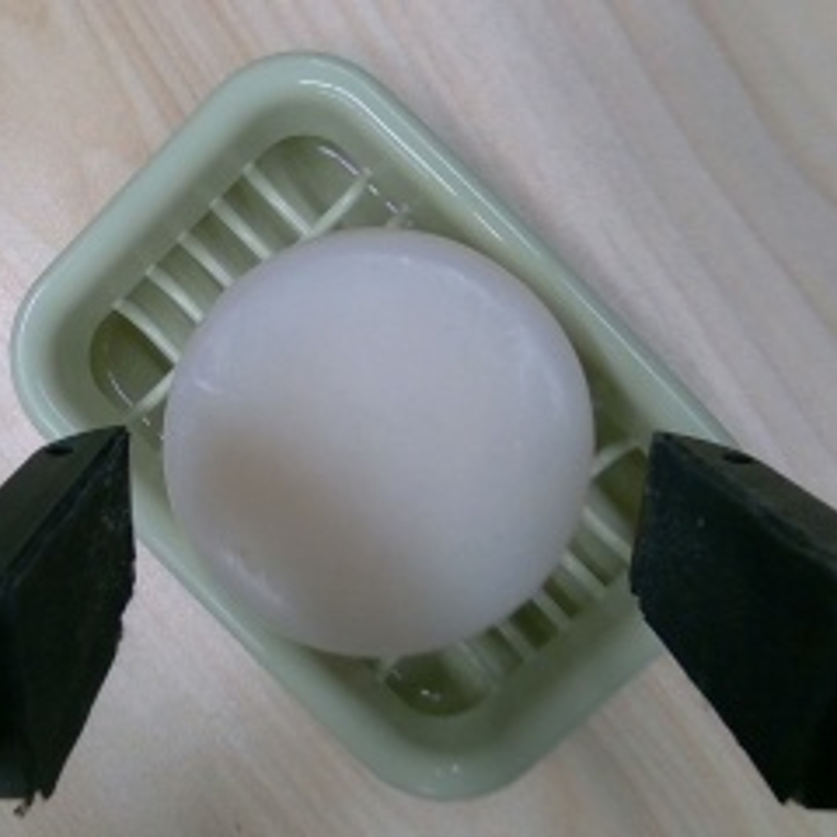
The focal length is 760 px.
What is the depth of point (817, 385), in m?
0.15
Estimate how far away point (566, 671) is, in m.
0.13
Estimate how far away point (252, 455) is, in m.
0.11
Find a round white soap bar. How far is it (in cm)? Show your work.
Pixel: (374, 465)
Endpoints: (252, 269), (509, 613)
Span in pixels = sqrt((509 - 252)^2 + (613 - 269)^2) = 429 px
Real span: about 6.5 cm
Depth = focal length * real span / span in pixels = 760 * 6.5 / 429 = 11.5 cm
